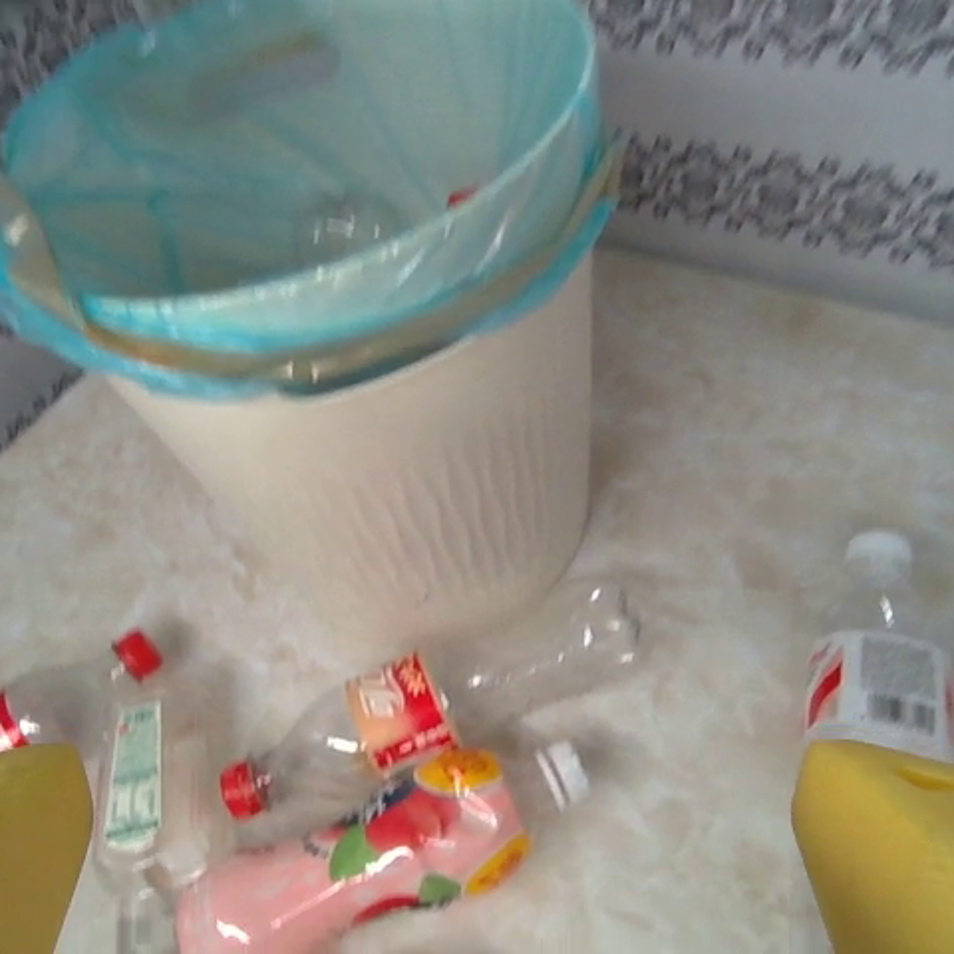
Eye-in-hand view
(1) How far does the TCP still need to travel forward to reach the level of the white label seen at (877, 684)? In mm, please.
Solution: I'd say 216 mm.
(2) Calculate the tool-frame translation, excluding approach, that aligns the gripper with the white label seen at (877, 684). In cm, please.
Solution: The gripper should go 20.6 cm right and 16.9 cm down.
